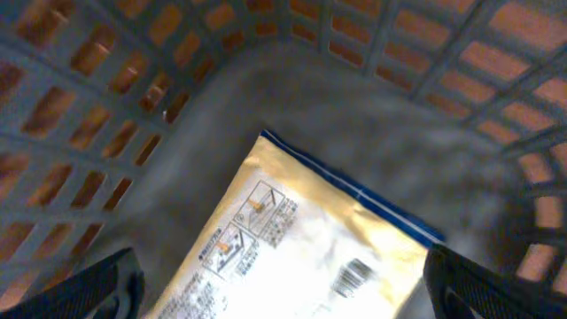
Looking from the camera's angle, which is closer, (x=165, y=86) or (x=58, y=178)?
(x=58, y=178)

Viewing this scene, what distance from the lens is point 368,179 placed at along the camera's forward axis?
7.72 inches

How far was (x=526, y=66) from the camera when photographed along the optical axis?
126 millimetres

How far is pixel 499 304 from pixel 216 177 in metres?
0.18

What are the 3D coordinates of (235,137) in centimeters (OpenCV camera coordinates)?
(-3.6, -1.7, 21.3)

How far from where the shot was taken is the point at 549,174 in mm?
154

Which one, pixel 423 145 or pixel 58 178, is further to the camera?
pixel 423 145

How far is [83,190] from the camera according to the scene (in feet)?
0.57

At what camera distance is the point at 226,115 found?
0.706 ft

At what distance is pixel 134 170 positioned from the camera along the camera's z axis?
0.650 feet

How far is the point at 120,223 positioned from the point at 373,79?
0.21 metres

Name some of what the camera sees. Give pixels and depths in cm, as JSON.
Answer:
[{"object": "grey basket", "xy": [105, 89], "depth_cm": 15.1}, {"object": "cream packet", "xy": [301, 239], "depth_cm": 18.5}]

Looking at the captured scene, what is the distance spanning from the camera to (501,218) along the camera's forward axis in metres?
0.18

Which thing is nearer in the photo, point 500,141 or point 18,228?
point 18,228

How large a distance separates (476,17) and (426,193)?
108 mm

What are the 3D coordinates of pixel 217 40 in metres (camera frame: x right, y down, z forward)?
(-0.046, -0.082, 0.196)

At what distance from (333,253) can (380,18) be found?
0.460 feet

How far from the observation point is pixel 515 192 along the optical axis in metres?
0.18
